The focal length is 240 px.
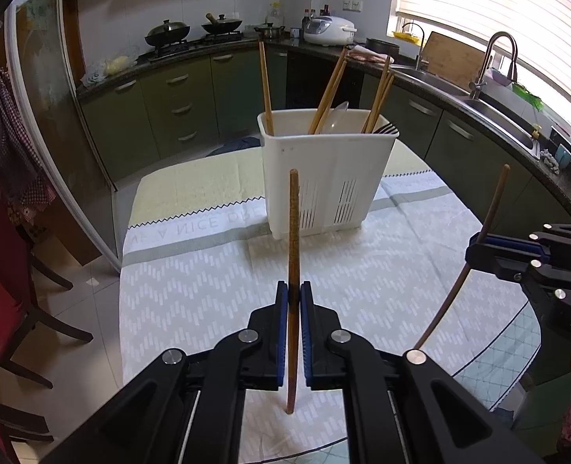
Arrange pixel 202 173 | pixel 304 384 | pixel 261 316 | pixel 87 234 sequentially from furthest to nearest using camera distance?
pixel 87 234
pixel 202 173
pixel 304 384
pixel 261 316

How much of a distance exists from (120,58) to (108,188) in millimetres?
912

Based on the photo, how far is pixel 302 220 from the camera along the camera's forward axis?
0.979 feet

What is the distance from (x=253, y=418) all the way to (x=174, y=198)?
1.129 feet

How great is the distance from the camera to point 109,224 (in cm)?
112.1

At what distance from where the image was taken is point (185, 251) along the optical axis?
31.1 cm

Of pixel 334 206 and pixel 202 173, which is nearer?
pixel 334 206

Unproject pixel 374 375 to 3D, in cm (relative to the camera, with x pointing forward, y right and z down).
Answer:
(5.9, 2.6, 4.2)

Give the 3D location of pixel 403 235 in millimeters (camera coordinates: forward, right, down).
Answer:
(334, 177, 5)

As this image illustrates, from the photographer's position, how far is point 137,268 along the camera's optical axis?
0.291 metres

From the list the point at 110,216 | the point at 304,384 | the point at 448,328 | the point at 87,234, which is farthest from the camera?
the point at 110,216

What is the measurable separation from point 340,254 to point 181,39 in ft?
5.712

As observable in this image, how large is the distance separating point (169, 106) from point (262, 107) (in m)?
0.731

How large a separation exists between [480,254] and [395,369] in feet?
0.322

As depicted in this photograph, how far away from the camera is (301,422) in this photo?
0.608ft

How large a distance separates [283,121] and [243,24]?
6.846ft

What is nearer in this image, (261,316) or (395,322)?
(261,316)

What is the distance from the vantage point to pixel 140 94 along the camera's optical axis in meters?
1.103

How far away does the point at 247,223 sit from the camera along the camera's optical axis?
0.344m

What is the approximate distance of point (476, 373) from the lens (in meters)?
0.195

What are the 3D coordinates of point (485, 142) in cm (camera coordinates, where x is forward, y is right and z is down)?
(56.6, 67.2, -30.2)

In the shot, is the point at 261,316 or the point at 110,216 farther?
the point at 110,216

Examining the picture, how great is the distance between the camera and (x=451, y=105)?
61.4 centimetres
